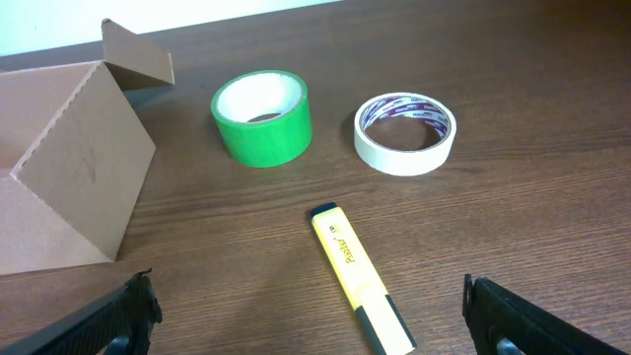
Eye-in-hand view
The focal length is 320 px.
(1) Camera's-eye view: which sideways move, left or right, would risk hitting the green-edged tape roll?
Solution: left
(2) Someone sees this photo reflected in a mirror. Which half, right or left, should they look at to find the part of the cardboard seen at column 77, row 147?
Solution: right
